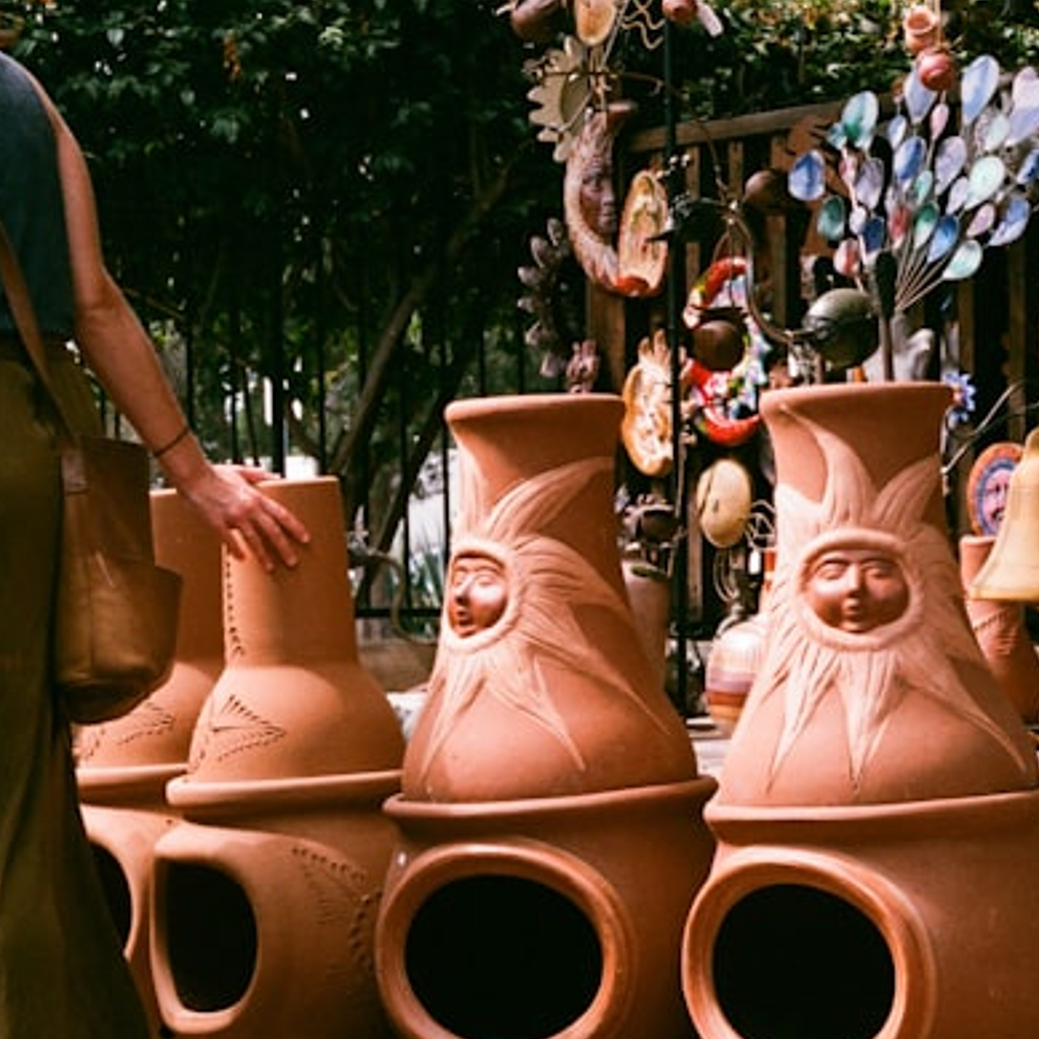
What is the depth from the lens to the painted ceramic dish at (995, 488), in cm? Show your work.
Edge pixels: (1001, 441), (973, 534)
True size parallel to the image plane ≈ 24.3 cm
Size in pixels = √((1001 − 973)² + (534 − 441)²) = 97 px
Focal length ≈ 3090 px
Depth = focal length × true size ÷ size in pixels = 3090 × 24.3 ÷ 97 = 774.1 cm
